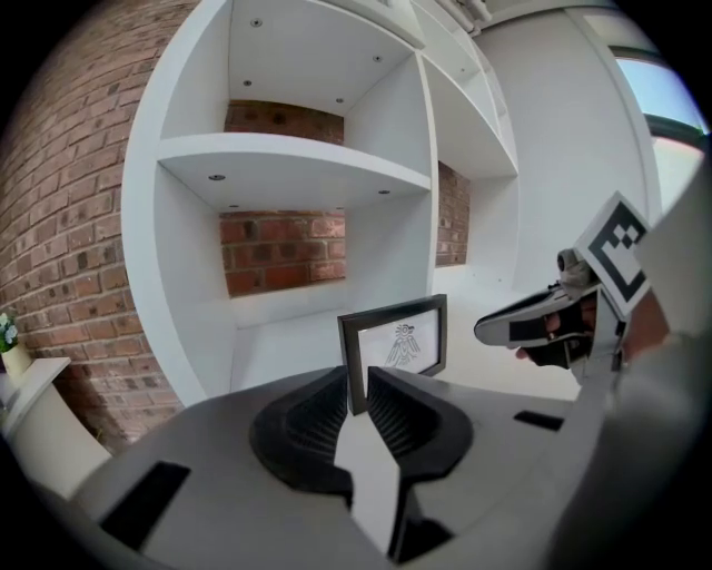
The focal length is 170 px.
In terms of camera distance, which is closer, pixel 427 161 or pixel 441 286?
pixel 427 161

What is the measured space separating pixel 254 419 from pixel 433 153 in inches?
10.93

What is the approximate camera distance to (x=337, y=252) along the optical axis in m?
0.477

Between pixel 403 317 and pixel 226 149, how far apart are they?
0.703 feet

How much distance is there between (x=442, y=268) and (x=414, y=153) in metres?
0.548

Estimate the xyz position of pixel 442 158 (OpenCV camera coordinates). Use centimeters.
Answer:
(32.9, -47.6, 50.2)

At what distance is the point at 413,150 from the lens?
0.182 metres

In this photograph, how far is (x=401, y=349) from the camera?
0.184 m

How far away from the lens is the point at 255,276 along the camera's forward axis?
376mm

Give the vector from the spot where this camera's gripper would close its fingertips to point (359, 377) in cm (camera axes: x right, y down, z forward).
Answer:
(-0.3, 4.1, 4.8)

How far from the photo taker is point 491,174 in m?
0.539

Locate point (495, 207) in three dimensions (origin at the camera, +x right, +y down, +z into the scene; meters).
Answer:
(0.641, -0.353, 0.592)

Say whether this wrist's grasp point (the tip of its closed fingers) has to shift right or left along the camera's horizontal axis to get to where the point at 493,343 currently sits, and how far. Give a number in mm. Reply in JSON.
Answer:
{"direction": "right", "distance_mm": 136}

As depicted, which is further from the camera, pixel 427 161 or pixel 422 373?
pixel 422 373

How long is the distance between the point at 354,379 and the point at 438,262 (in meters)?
0.772

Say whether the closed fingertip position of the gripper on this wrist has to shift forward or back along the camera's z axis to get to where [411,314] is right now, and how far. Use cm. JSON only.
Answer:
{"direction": "forward", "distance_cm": 7.7}

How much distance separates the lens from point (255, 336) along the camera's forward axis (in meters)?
0.284

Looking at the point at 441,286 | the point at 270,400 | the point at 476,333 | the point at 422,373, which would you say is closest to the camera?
the point at 270,400

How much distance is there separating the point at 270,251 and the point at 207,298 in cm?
24.3

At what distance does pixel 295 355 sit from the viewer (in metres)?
0.240

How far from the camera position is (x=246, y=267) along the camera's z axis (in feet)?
1.180

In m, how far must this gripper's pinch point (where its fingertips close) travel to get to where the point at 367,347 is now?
0.054

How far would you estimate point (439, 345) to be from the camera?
0.696 feet

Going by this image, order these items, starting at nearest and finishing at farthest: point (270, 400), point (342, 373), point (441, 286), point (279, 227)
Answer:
1. point (270, 400)
2. point (342, 373)
3. point (279, 227)
4. point (441, 286)

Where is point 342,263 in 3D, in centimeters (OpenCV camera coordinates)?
(-3.7, -6.5, 49.3)

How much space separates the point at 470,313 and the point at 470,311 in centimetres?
1.9
